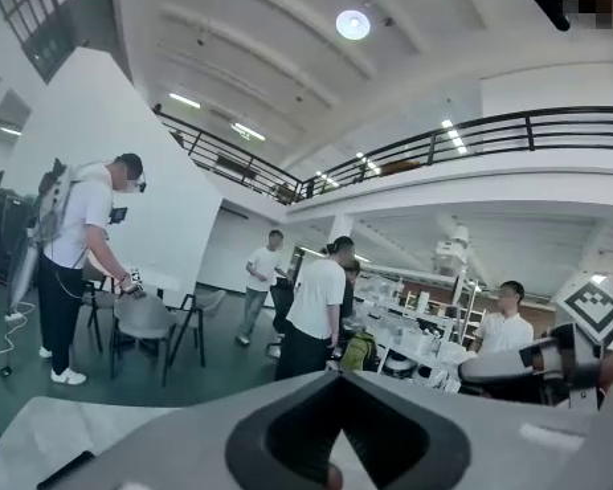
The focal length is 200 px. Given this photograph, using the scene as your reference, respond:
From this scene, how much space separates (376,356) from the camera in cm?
163.6

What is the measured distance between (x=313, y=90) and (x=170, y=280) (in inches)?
211.30

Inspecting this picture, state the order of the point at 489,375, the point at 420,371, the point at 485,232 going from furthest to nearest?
the point at 485,232
the point at 420,371
the point at 489,375

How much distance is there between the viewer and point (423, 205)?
6.471ft

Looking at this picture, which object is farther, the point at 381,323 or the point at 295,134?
the point at 295,134

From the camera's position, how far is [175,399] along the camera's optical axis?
1169mm

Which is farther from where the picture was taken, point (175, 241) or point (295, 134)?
point (295, 134)

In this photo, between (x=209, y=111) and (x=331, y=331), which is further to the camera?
(x=209, y=111)

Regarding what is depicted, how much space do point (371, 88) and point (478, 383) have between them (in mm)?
5420

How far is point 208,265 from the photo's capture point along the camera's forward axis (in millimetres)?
4914

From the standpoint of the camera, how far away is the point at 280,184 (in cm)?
516.6

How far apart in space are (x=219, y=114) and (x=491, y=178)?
749.3 cm

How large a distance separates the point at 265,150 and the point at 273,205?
12.638 feet

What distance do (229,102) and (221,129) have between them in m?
1.084

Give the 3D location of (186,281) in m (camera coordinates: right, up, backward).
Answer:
(-1.883, -0.518, -2.902)

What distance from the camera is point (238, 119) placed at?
6223mm

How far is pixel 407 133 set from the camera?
15.051 feet

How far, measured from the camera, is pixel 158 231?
2.591 metres

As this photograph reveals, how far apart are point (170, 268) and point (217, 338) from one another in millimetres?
1240

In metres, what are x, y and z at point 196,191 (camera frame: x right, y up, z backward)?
(-1.682, 0.838, -2.932)

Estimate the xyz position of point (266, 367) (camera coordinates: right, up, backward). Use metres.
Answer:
(-0.514, -1.438, -2.116)

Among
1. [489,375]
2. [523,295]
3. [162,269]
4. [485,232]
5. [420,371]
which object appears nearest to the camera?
[489,375]

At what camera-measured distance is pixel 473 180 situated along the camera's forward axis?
1518mm
